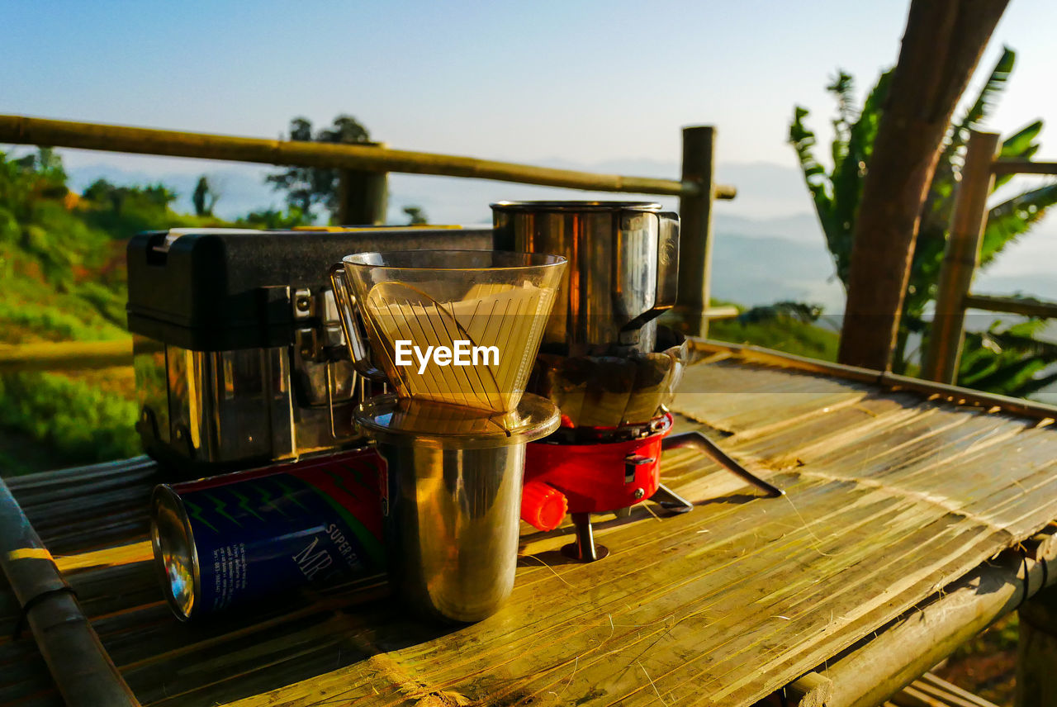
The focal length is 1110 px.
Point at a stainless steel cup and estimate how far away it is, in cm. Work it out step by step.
Pixel: (453, 498)
Edges: (452, 620), (453, 407)
Span in pixels = sqrt((453 - 452)**2 + (620 - 407)**2) = 213 px
Real span ~ 11.4 cm
Distance from the camera = focal length * real span / span in pixels = 1110 * 11.4 / 213 = 59.4 cm
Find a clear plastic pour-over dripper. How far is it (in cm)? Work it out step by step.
Pixel: (449, 320)
Edges: (339, 307), (542, 331)
Span in pixels = sqrt((542 - 339)**2 + (331 - 307)**2) = 204 px
Real span ~ 10.5 cm
Distance from the camera = focal length * real span / span in pixels = 1110 * 10.5 / 204 = 57.1 cm
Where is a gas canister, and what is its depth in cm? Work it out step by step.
Pixel: (267, 532)
Edges: (155, 562), (380, 500)
Span in pixels = sqrt((380 - 155)**2 + (562 - 500)**2) = 233 px
Real span ~ 13.0 cm
Distance from the camera = focal length * real span / span in pixels = 1110 * 13.0 / 233 = 61.9 cm
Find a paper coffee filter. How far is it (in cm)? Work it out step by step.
Pixel: (464, 324)
Edges: (376, 332), (538, 347)
Span in pixels = sqrt((538 - 376)**2 + (347 - 332)**2) = 163 px
Real span ~ 8.4 cm
Distance from the camera = focal length * real span / span in pixels = 1110 * 8.4 / 163 = 57.2 cm
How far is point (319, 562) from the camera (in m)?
0.624
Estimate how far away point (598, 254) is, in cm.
67.0
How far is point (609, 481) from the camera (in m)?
0.706
